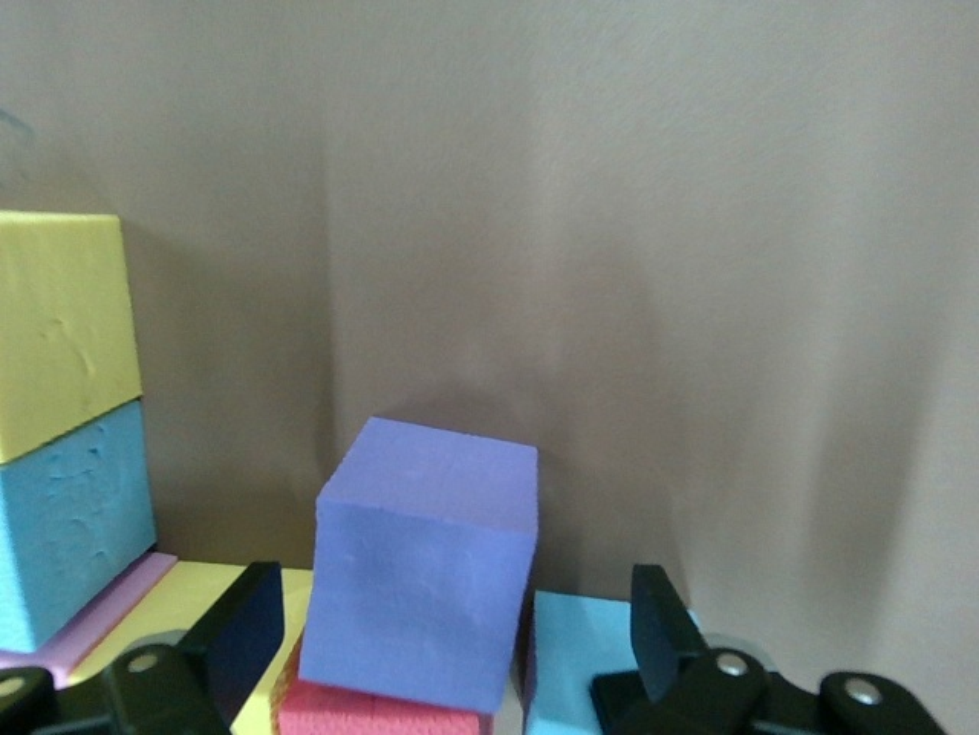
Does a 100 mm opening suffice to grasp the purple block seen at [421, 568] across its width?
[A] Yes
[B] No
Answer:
[A] Yes
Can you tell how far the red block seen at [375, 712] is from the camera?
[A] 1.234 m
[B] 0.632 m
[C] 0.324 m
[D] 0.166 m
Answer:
[D] 0.166 m
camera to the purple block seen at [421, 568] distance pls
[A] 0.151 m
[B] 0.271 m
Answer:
[A] 0.151 m
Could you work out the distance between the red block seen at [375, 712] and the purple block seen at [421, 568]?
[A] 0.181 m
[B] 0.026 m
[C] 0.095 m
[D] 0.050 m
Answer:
[D] 0.050 m
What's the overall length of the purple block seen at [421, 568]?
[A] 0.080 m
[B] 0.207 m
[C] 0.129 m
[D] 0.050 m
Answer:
[A] 0.080 m
